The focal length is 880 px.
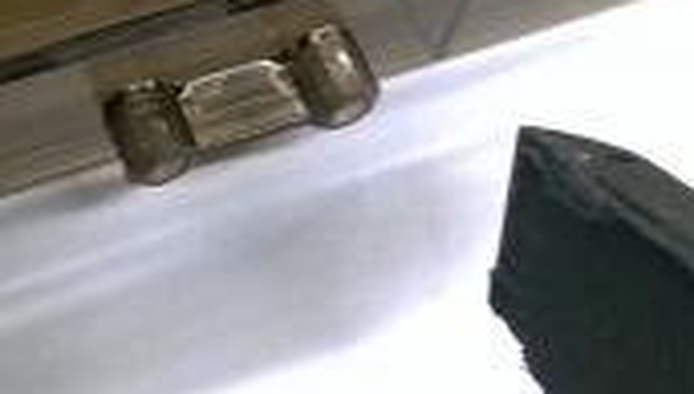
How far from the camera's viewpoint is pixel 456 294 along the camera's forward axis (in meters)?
0.129

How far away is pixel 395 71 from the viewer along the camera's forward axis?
14.1 centimetres

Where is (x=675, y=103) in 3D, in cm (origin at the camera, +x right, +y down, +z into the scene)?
(4.9, -1.5, 15.0)

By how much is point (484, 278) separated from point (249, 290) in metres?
0.033

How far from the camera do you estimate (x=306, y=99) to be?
0.118m

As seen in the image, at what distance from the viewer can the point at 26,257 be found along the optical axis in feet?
0.390

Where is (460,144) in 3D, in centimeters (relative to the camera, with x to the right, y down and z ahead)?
(1.6, -0.8, 14.0)

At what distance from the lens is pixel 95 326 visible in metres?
0.117

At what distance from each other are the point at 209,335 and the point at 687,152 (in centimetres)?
7.8

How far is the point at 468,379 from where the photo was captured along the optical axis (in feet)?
0.407

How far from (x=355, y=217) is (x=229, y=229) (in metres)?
0.018

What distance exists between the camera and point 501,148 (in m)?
0.141

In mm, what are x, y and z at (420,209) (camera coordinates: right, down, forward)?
(10, 2, 134)

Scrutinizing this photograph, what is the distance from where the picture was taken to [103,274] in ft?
0.394

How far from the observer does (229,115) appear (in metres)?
0.116
